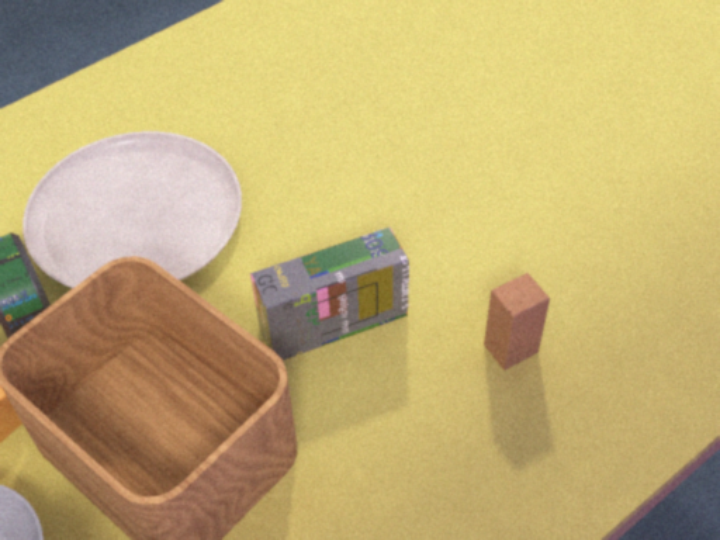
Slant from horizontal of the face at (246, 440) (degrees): 89
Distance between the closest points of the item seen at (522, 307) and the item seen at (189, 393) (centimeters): 15.3
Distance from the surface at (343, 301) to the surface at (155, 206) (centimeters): 20.9
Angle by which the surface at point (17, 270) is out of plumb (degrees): 69
